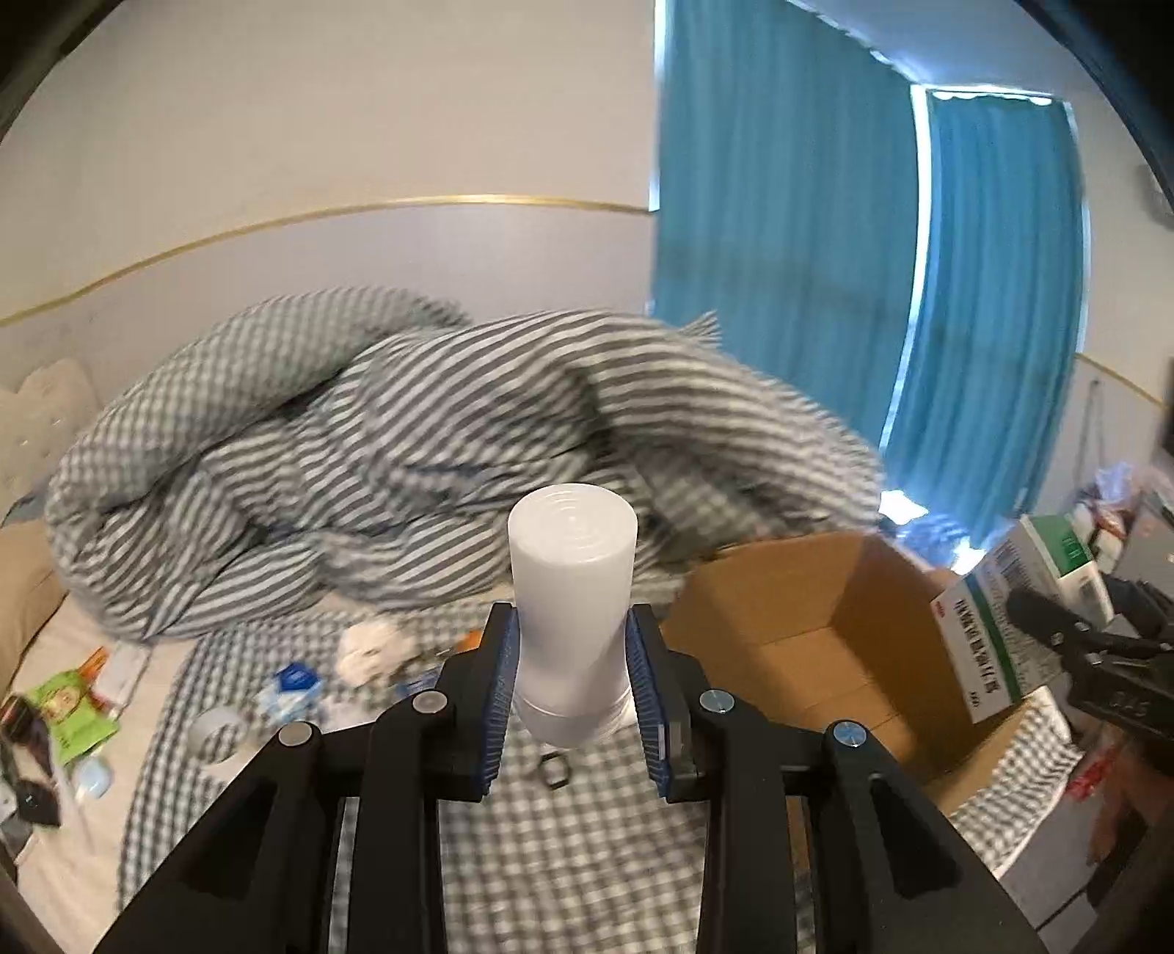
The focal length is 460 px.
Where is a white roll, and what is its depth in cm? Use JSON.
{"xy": [572, 534], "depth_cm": 10.6}
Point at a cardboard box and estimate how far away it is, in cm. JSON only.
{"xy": [821, 630], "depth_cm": 49.5}
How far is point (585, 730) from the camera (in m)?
0.128
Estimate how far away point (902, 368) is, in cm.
183.7
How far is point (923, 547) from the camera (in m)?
1.442
